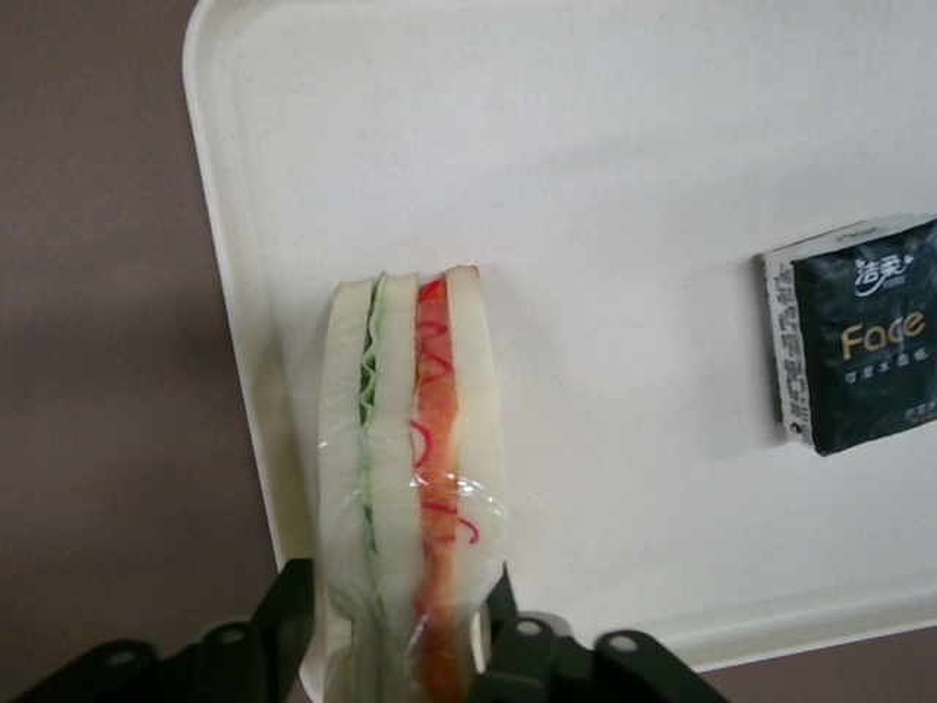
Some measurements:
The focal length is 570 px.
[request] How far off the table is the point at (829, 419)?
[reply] 2.8 centimetres.
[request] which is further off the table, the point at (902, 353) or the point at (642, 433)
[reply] The point at (902, 353).
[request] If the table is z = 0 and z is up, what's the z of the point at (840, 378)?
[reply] 3.1 centimetres.
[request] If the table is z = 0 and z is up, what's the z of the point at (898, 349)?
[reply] 3.0 centimetres.
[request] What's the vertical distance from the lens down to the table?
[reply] 19.7 centimetres.
